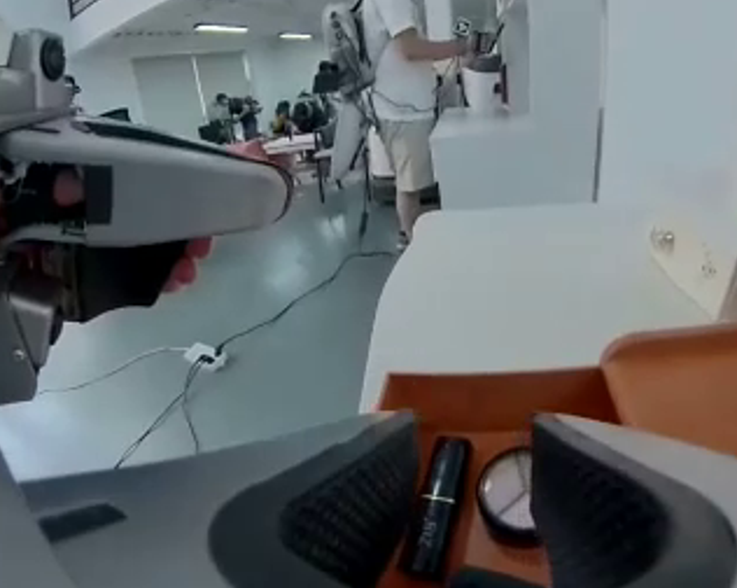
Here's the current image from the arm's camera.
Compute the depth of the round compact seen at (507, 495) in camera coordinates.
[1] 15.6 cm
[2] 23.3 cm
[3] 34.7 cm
1
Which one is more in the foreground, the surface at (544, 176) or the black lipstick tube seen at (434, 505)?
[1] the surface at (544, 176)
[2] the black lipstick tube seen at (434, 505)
2
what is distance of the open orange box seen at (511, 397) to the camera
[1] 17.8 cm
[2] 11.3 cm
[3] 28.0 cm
1
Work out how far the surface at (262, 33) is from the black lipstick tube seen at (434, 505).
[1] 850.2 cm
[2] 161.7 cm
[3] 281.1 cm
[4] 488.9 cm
4
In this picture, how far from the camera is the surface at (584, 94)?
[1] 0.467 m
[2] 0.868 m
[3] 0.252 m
2
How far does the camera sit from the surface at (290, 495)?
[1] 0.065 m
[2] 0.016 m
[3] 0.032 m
1
